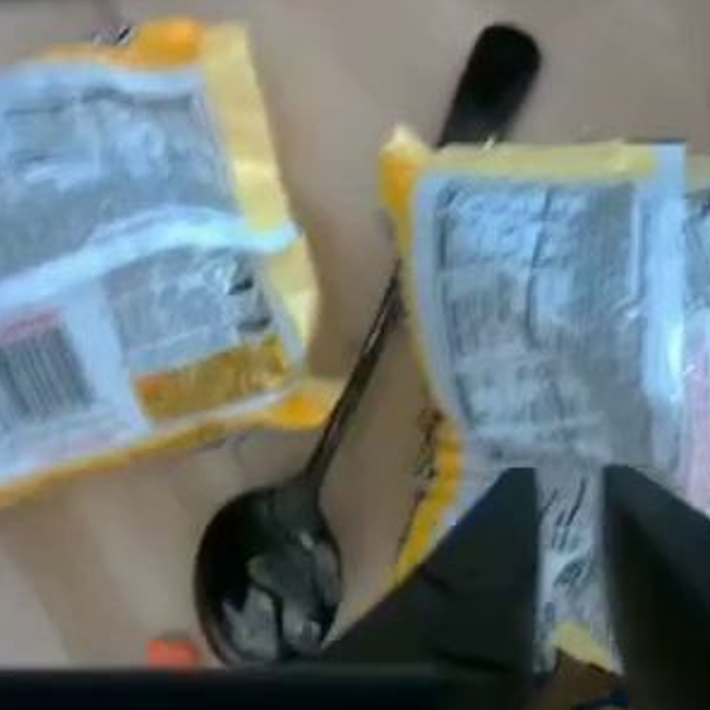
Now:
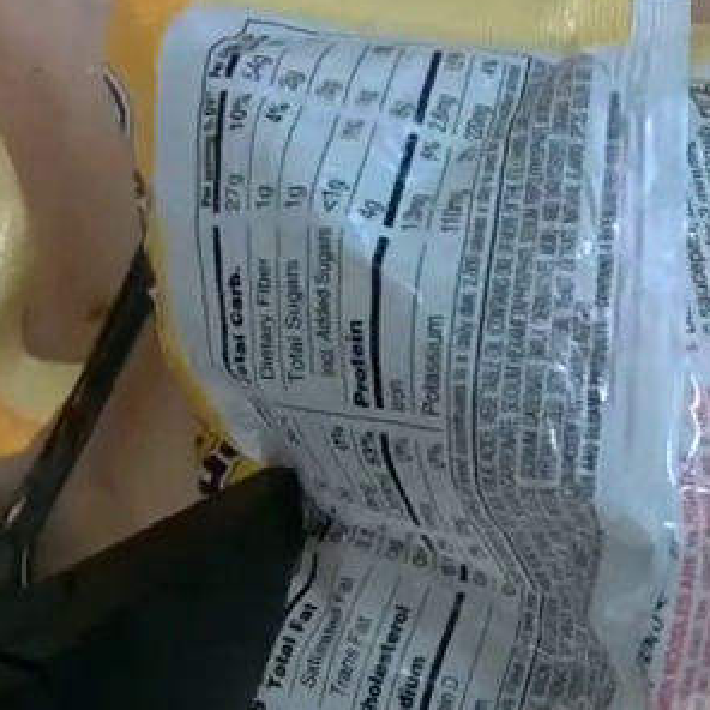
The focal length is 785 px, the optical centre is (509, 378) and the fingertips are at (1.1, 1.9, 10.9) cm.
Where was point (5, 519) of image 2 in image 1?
[303, 470]
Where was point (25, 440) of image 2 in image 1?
[319, 422]
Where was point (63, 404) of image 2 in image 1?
[339, 399]
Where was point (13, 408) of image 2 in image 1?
[319, 398]
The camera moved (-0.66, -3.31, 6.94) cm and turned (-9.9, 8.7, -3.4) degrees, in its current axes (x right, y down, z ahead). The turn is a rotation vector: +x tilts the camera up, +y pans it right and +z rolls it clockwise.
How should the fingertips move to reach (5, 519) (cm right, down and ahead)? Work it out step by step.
In image 1: (303, 470)
Lens distortion: small
Corrected for the turn = (303, 470) rotated by (9.9, -8.7, 3.4) degrees = (169, 318)
Shift in y = 318 - 519 = -201 px
Pixels from centre = 318 - 378 = -60 px
Depth = (focal length · move down - pixels from centre · move ahead) / shift = (785 · (-3.31) - (-60) · 6.94) / (-201) = (-2598.35 - (-416.4)) / (-201) = -2181.95 / (-201) = 10.9 cm
Right of the camera = (x - centre x) · depth / focal length = (5 - 509) · 10.9 / 785 = -7.0 cm
Down from the camera = (y - centre y) · depth / focal length = (519 - 378) · 10.9 / 785 = 2.0 cm
From the fingertips = (right, down, depth) - fingertips = (-7.0, 2.0, 10.9) - (1.1, 1.9, 10.9) = (-8.1, 0.1, 0.0) cm
Would the fingertips close on that exact spot? no
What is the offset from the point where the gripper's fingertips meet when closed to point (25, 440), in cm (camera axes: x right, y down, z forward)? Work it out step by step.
In image 1: (319, 422)
Lens distortion: small
Corrected for the turn = (319, 422) rotated by (9.9, -8.7, 3.4) degrees = (187, 269)
Shift in y = 269 - 440 = -171 px
Pixels from centre = 269 - 378 = -109 px
Depth = (focal length · move down - pixels from centre · move ahead) / shift = (785 · (-3.31) - (-109) · 6.94) / (-171) = (-2598.35 - (-756.46)) / (-171) = -1841.89 / (-171) = 10.8 cm
Right of the camera = (x - centre x) · depth / focal length = (25 - 509) · 10.8 / 785 = -6.7 cm
Down from the camera = (y - centre y) · depth / focal length = (440 - 378) · 10.8 / 785 = 0.9 cm
From the fingertips = (right, down, depth) - fingertips = (-6.7, 0.9, 10.8) - (1.1, 1.9, 10.9) = (-7.8, -1.0, -0.1) cm
Would the fingertips close on that exact spot? no
